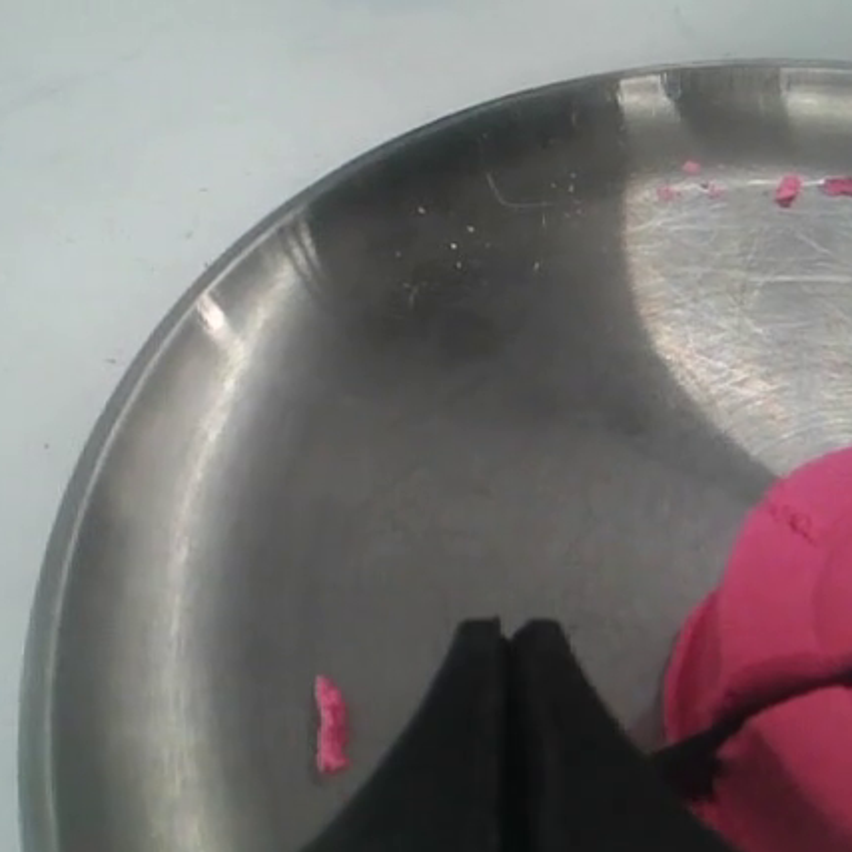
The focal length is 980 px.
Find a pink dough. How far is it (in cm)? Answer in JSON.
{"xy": [334, 717], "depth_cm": 14.7}
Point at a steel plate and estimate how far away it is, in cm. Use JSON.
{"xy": [503, 378], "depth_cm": 19.2}
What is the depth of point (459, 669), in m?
0.101
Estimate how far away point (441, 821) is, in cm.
7.5
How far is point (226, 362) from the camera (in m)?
0.182
